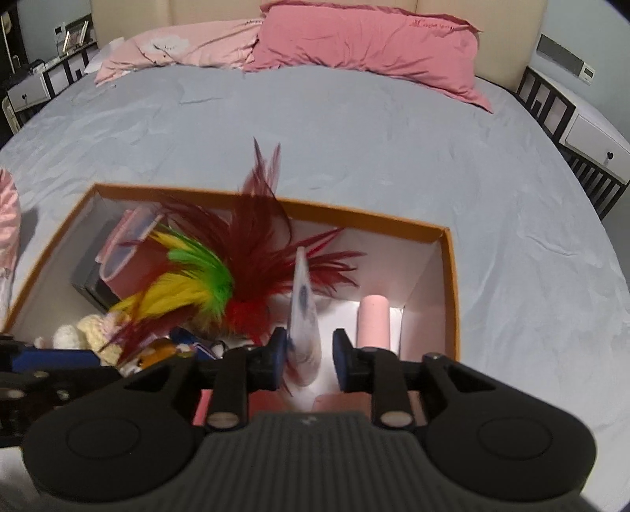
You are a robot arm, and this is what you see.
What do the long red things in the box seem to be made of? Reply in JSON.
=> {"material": "feathers"}
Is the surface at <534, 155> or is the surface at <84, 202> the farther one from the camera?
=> The surface at <534, 155>.
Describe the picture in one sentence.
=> A black gripper is held over an open box of colourful feathers and other small items on a bed with a pale grey sheet and pink pillows.
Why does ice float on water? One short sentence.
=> Ice floats because it is less dense than liquid water.
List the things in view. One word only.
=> Pillows
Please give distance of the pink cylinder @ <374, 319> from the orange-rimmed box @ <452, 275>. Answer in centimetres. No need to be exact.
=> 10 centimeters.
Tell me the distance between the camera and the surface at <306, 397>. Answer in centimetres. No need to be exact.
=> 22 centimeters.
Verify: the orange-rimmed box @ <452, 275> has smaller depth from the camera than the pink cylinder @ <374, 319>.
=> Yes.
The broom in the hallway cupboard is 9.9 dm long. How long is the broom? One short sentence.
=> The broom is 9.9 dm long.
